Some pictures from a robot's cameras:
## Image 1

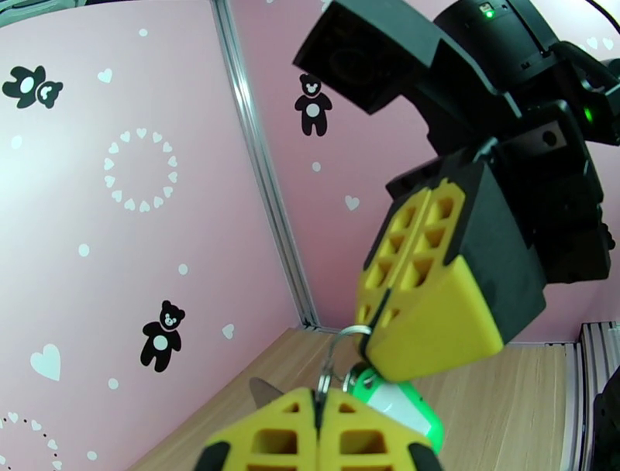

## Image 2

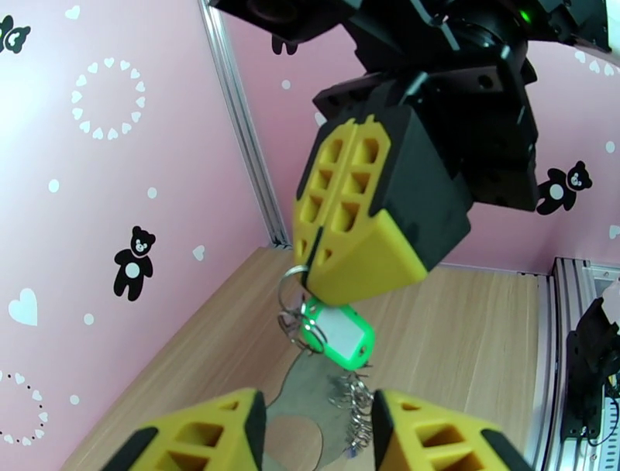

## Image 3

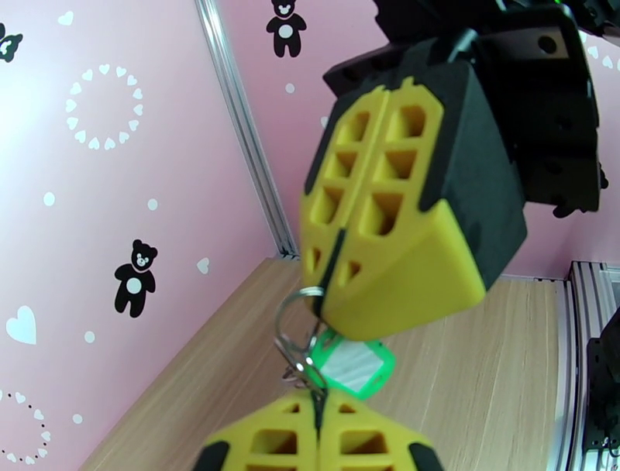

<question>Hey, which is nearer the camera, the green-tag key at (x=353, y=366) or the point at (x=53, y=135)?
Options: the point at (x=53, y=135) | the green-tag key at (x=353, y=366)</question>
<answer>the green-tag key at (x=353, y=366)</answer>
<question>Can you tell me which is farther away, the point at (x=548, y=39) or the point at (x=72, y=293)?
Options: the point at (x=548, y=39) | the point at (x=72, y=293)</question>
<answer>the point at (x=72, y=293)</answer>
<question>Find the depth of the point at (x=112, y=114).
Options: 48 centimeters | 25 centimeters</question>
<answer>48 centimeters</answer>
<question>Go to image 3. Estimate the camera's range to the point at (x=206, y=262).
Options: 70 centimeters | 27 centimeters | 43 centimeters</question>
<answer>70 centimeters</answer>
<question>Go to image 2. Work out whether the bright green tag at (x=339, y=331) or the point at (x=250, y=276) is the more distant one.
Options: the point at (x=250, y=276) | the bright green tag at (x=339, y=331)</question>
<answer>the point at (x=250, y=276)</answer>
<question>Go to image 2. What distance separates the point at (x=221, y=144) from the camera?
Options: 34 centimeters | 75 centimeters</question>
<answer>75 centimeters</answer>
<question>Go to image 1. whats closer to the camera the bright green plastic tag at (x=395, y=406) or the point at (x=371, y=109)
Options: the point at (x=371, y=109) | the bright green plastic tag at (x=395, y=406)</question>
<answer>the bright green plastic tag at (x=395, y=406)</answer>
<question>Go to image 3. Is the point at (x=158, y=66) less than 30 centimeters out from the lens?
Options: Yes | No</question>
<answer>No</answer>
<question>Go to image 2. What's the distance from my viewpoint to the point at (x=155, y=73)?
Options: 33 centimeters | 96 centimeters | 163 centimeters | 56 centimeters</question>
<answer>56 centimeters</answer>
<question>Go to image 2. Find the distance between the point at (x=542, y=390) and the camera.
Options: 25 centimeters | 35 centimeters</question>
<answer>35 centimeters</answer>
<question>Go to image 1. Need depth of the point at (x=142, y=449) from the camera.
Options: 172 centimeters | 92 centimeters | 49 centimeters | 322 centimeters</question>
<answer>49 centimeters</answer>
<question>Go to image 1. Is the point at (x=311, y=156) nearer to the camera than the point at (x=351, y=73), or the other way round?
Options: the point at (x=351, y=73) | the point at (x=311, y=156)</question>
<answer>the point at (x=351, y=73)</answer>
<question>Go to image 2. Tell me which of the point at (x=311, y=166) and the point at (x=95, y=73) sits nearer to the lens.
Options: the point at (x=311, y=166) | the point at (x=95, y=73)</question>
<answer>the point at (x=311, y=166)</answer>
